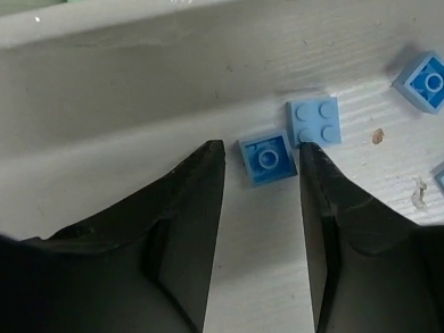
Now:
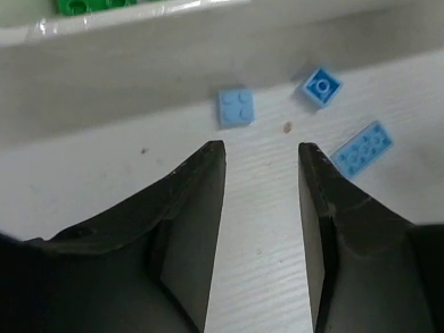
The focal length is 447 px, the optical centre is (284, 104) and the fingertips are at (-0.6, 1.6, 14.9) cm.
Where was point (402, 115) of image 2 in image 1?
out of view
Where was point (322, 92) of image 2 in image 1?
[433, 91]
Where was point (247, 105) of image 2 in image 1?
[331, 121]
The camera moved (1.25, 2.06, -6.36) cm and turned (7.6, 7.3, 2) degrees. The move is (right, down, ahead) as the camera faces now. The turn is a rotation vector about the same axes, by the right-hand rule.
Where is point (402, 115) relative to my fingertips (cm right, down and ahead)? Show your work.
Same point in image 1: out of view, so can't triangulate
Estimated depth ~ 24.1 cm
Right of the camera = (x - centre x) * depth / focal length = (402 - 284) * 24.1 / 447 = 6.4 cm
Down from the camera = (y - centre y) * depth / focal length = (115 - 104) * 24.1 / 447 = 0.6 cm
From the fingertips = (right, down, depth) - fingertips = (6.4, 0.6, 24.1) - (-0.6, 1.6, 14.9) = (7.0, -1.0, 9.2) cm
Between the fingers? no
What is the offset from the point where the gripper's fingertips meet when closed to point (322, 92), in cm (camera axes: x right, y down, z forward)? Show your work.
Same point in image 1: (433, 91)
Lens distortion: small
Corrected for the turn = (433, 91) rotated by (-7.6, -7.3, -2) degrees = (373, 146)
Disparity in y = 146 - 92 = 54 px
Pixels from centre = 146 - 104 = 42 px
Depth = (focal length * move down - pixels from centre * move ahead) / disparity = (447 * 2.06 - 42 * (-6.36)) / 54 = (920.82 - (-267.12)) / 54 = 1187.94 / 54 = 22.0 cm
Right of the camera = (x - centre x) * depth / focal length = (322 - 284) * 22.0 / 447 = 1.9 cm
Down from the camera = (y - centre y) * depth / focal length = (92 - 104) * 22.0 / 447 = -0.6 cm
From the fingertips = (right, down, depth) - fingertips = (1.9, -0.6, 22.0) - (-0.6, 1.6, 14.9) = (2.5, -2.2, 7.1) cm
Between the fingers? no
